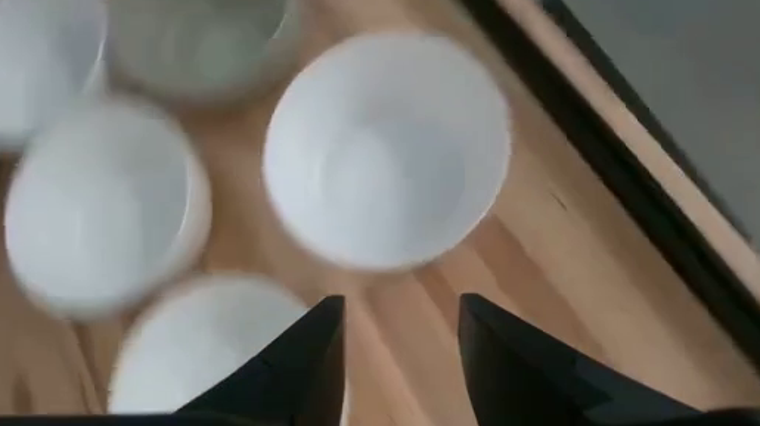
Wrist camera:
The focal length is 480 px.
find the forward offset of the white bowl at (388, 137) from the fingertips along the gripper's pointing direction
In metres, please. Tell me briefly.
Roughly 0.277 meters ahead of the tips.

